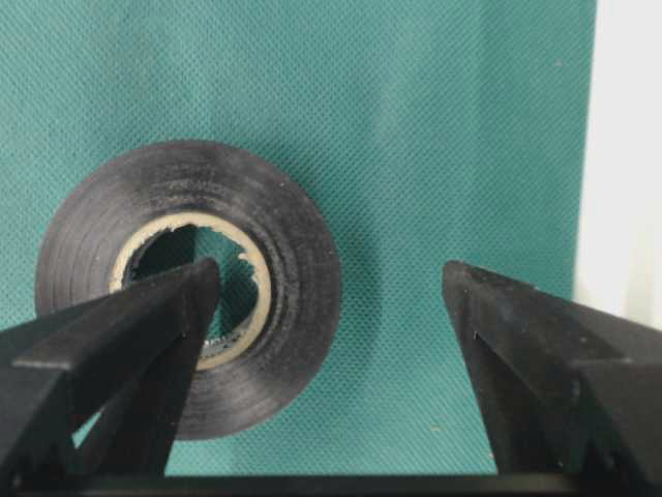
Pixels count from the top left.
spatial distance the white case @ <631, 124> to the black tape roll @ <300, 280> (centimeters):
10.2
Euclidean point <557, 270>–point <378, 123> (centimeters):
6.4
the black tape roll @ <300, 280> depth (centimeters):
16.0
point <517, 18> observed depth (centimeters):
18.2
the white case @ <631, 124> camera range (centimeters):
18.4
